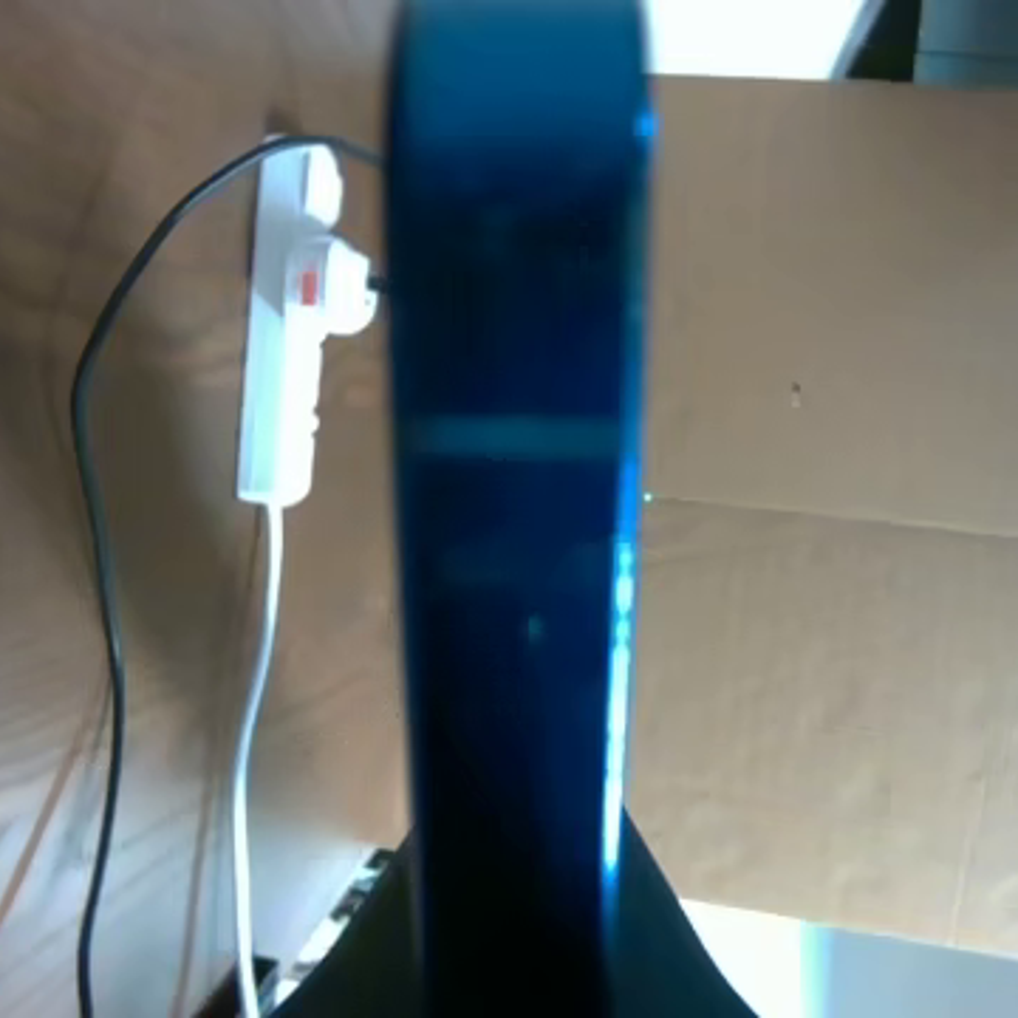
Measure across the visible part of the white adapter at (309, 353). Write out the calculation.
Physical size ≈ 20.2 cm
Edge pixels: (300, 500), (323, 147)
Apparent size = sqrt((323 - 300)^2 + (500 - 147)^2) = 354 px
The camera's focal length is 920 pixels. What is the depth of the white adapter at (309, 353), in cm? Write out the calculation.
Depth = focal length * physical size / apparent size = 920 * 20.2 / 354 = 52.5 cm
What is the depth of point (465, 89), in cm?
4.6
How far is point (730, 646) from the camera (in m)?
0.91
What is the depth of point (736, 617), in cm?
90.9
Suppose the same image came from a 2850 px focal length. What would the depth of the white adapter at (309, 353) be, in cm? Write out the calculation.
Depth = focal length * physical size / apparent size = 2850 * 20.2 / 354 = 162.6 cm
